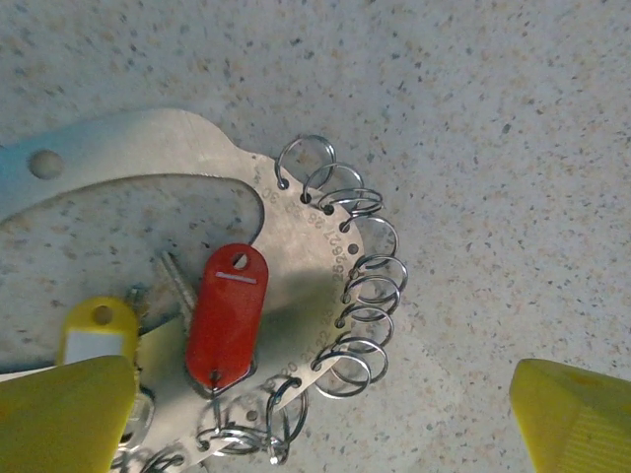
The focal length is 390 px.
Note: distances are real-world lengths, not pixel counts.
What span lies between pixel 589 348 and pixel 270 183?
17.9 cm

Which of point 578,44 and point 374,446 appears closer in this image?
point 374,446

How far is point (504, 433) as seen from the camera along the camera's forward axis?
6.97 inches

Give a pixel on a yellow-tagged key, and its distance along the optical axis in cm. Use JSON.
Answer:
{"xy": [98, 330], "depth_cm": 12.1}

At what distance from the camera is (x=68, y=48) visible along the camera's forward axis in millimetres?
124

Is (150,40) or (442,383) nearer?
(150,40)

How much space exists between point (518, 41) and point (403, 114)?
0.072m

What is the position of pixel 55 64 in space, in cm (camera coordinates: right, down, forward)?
(-8.4, -5.6, 12.3)

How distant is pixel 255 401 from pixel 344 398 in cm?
3.6

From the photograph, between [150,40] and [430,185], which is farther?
[430,185]

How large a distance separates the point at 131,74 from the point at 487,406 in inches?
7.84

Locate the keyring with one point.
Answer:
(296,236)

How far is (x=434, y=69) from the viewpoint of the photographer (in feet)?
0.536

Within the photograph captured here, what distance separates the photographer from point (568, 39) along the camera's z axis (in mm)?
184

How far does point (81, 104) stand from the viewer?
0.411 feet

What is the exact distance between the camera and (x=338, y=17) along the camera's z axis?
15.1 cm

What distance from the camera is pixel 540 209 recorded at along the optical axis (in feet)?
0.594

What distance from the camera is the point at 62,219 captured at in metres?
0.124

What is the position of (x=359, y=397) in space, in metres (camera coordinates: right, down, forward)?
(0.018, 0.066, 0.156)

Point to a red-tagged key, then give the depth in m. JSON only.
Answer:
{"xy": [226, 312], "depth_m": 0.129}
